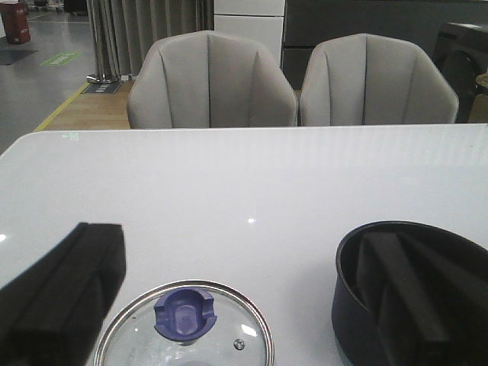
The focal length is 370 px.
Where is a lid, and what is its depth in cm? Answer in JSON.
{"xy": [192, 322], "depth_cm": 34.8}
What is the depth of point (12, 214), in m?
0.574
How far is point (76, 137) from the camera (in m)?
0.824
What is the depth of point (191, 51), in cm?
111.2
